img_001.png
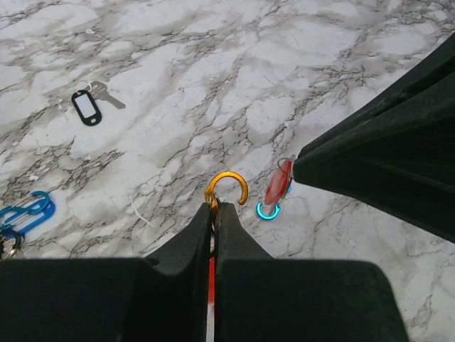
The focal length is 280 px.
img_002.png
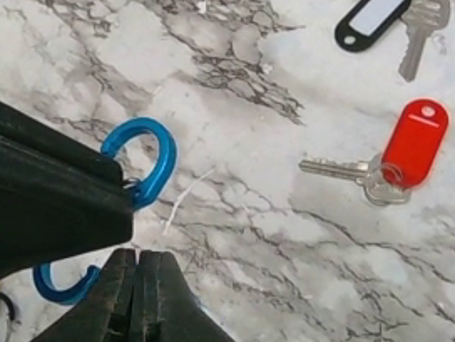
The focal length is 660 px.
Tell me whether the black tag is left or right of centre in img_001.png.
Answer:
left
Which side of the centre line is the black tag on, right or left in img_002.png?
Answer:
right
